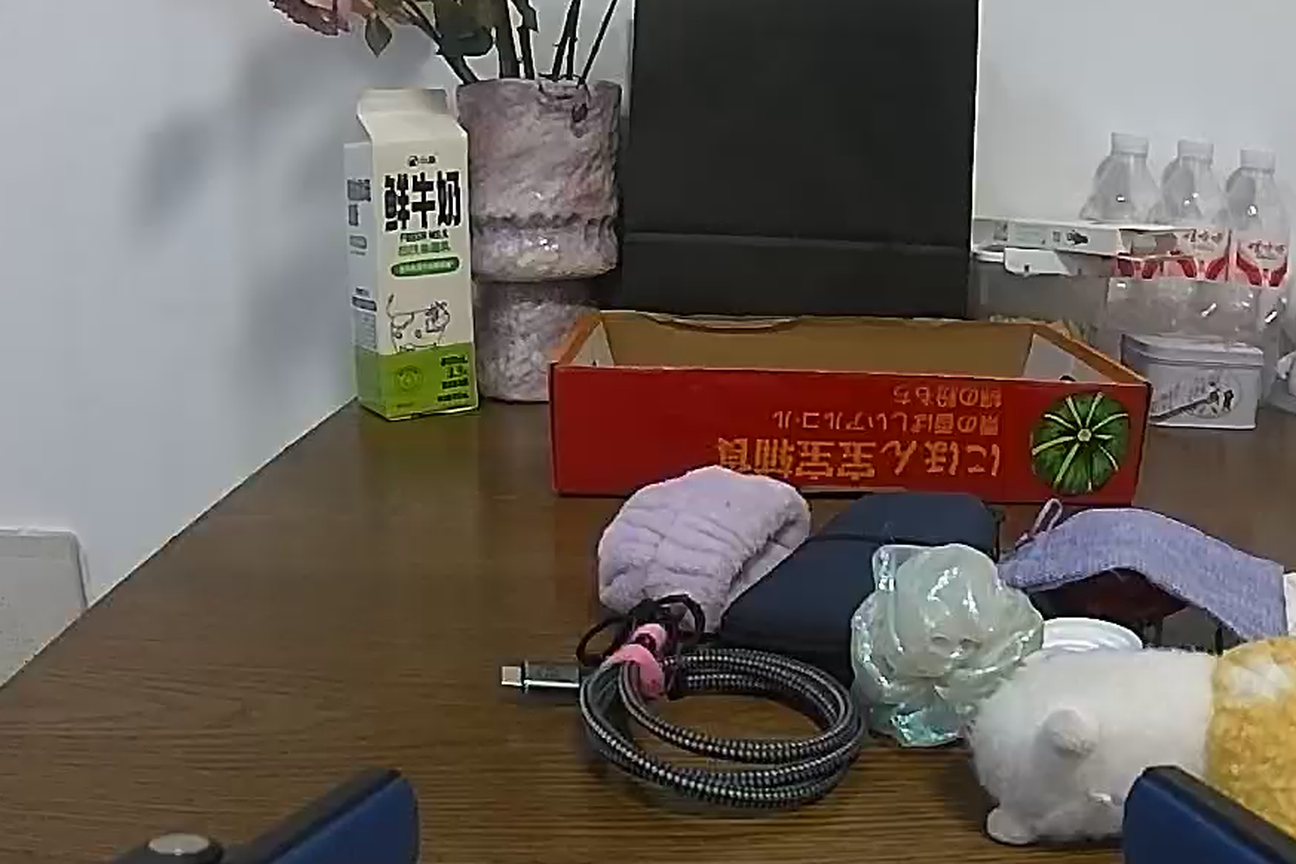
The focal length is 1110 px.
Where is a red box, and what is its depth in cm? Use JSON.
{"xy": [843, 413], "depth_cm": 58.2}
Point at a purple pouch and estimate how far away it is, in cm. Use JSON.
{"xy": [695, 530], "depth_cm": 41.9}
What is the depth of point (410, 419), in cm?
75.1
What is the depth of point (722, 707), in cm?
37.2
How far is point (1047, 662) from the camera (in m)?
0.303
